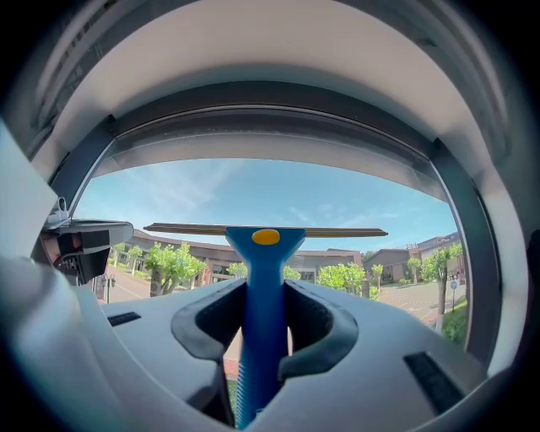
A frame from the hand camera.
point-to-point distance the spot at (275,317)–the spot at (255,285) (millimeters): 27
squeegee position in the image: (265,257)
depth at the spot at (326,105) (millimeters): 317
